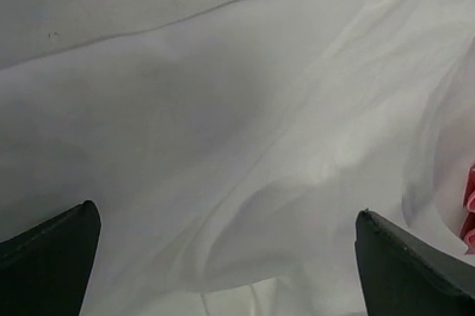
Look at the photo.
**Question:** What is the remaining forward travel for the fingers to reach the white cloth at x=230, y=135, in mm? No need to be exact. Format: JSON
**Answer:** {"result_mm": 49}

